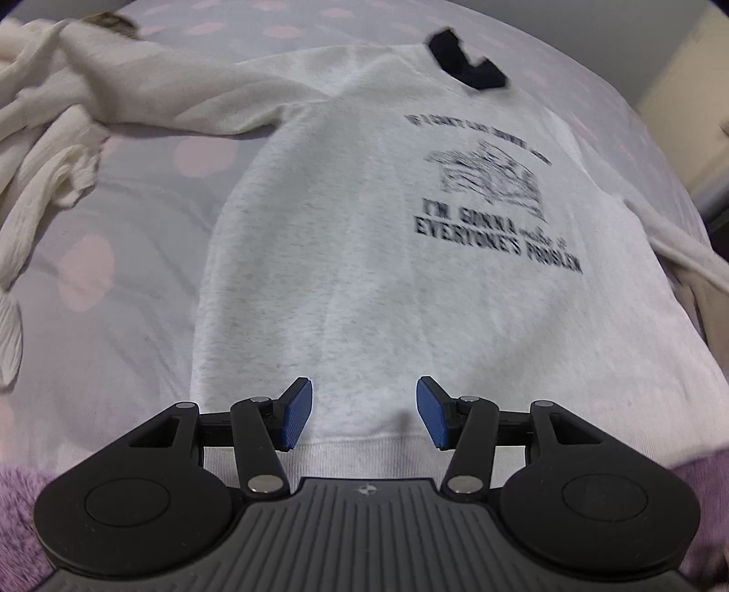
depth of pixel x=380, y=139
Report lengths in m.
Depth: 0.318 metres.
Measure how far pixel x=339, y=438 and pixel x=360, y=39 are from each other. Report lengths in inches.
It comes to 22.2 inches.
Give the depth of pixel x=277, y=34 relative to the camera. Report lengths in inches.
Maybe 15.6 inches.
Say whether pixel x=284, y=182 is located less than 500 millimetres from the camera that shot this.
Yes.
